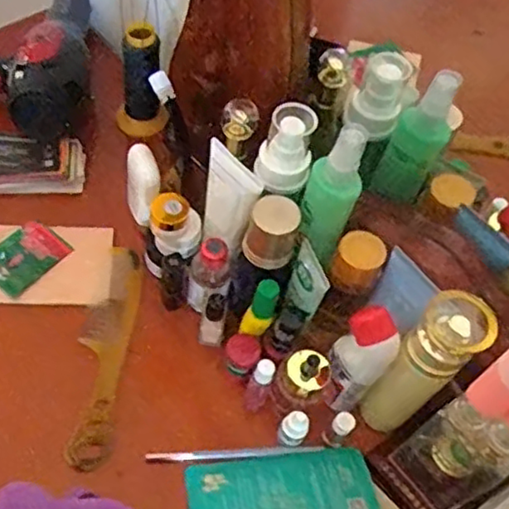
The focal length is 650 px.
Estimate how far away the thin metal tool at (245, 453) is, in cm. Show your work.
Edge pixels: (144, 459), (323, 450)
Physical span across the view ≈ 15.1 cm
Apparent span = √((323 - 144)² + (459 - 450)²) = 179 px
Distance from the camera = focal length × physical span / apparent span = 650 × 15.1 / 179 = 54.8 cm
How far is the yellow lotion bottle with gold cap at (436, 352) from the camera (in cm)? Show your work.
Edge pixels: (359, 415), (486, 303)
Physical span across the view ≈ 12.7 cm
Apparent span = √((486 - 359)² + (415 - 303)²) = 169 px
Distance from the camera = focal length × physical span / apparent span = 650 × 12.7 / 169 = 48.8 cm
